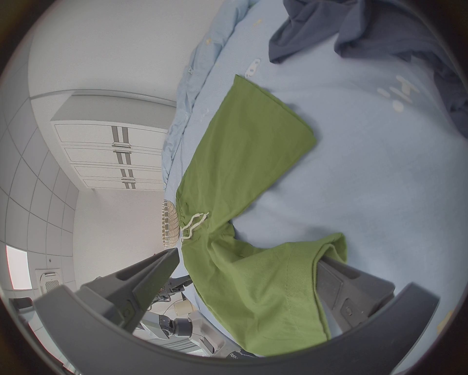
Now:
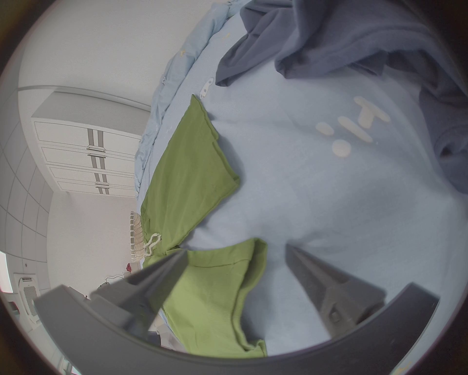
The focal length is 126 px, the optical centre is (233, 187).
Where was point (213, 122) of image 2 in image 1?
[273, 93]
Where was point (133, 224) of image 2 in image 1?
[167, 211]
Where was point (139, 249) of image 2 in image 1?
[173, 235]
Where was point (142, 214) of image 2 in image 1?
[178, 198]
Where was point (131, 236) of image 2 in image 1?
[166, 223]
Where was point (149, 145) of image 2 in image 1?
[178, 135]
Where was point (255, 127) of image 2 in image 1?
[325, 93]
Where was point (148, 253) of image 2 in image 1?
[187, 236]
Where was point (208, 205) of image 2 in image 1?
[287, 162]
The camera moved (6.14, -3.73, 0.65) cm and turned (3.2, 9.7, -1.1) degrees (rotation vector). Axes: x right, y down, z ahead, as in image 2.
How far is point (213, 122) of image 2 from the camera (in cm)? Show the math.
In image 1: (273, 93)
Lens distortion: too large to triangulate
Estimated depth ≈ 16.8 cm
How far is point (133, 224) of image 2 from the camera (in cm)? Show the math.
In image 1: (167, 211)
Lens distortion: too large to triangulate
Estimated depth ≈ 47.9 cm
